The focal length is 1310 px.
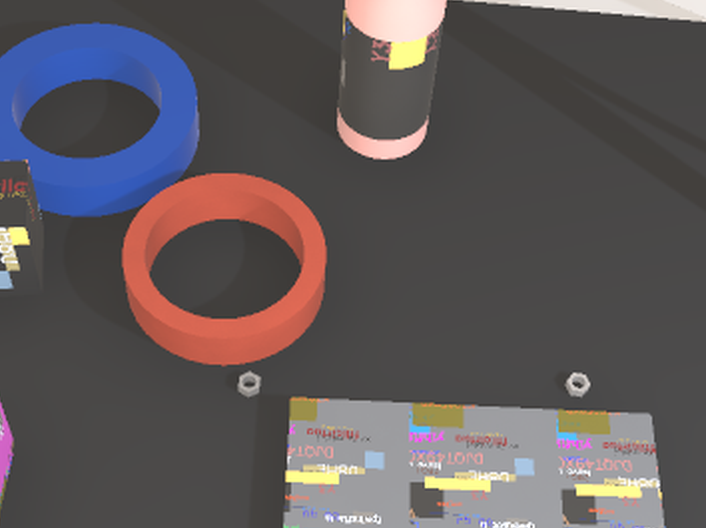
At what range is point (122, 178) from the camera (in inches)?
25.43

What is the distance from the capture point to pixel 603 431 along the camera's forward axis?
0.592 metres

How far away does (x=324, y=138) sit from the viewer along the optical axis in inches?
27.53

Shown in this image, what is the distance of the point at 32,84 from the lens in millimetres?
692
